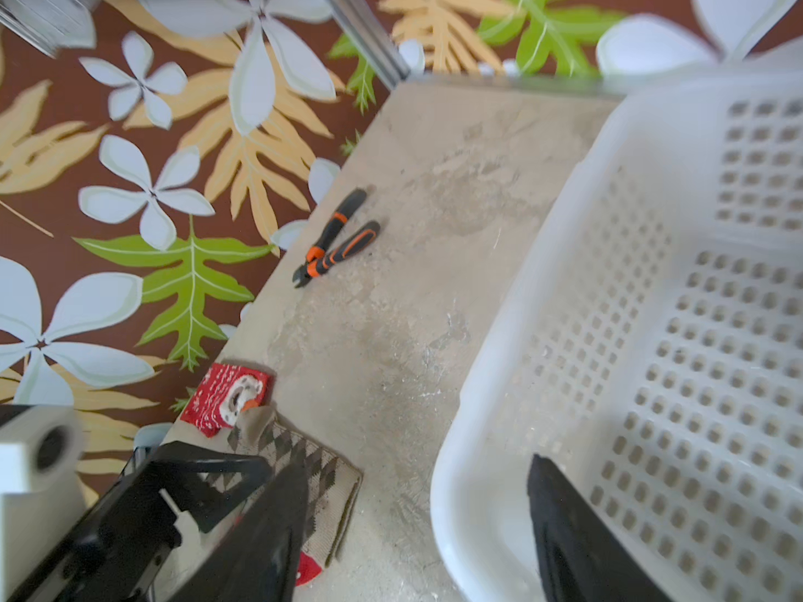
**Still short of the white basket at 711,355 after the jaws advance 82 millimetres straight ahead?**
yes

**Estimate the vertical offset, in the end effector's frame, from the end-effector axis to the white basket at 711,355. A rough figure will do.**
down 51 millimetres

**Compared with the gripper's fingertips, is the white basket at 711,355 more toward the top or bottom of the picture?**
top

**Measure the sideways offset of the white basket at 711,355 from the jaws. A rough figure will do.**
right 176 millimetres

